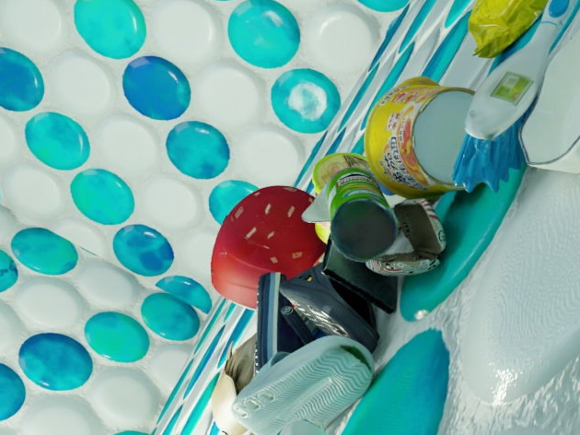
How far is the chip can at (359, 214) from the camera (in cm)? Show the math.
Edge pixels: (363, 169), (363, 262)
Physical span across the view ≈ 10.6 cm
Apparent span = 262 − 169 = 93 px
Focal length ≈ 840 px
Depth = focal length × physical span ÷ apparent span = 840 × 10.6 ÷ 93 = 95.7 cm
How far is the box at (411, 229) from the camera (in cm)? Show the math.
Edge pixels: (366, 262), (440, 262)
Physical span across the view ≈ 8.2 cm
Apparent span = 440 − 366 = 74 px
Depth = focal length × physical span ÷ apparent span = 840 × 8.2 ÷ 74 = 93.1 cm
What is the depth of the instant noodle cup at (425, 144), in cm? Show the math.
Edge pixels: (420, 76), (419, 198)
Physical span across the view ≈ 13.5 cm
Apparent span = √((420 − 419)² + (198 − 76)²) = 122 px
Depth = focal length × physical span ÷ apparent span = 840 × 13.5 ÷ 122 = 93.0 cm
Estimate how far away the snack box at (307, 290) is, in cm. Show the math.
Edge pixels: (307, 269), (330, 330)
Physical span across the view ≈ 10.2 cm
Apparent span = √((330 − 307)² + (330 − 269)²) = 65 px
Depth = focal length × physical span ÷ apparent span = 840 × 10.2 ÷ 65 = 131.8 cm
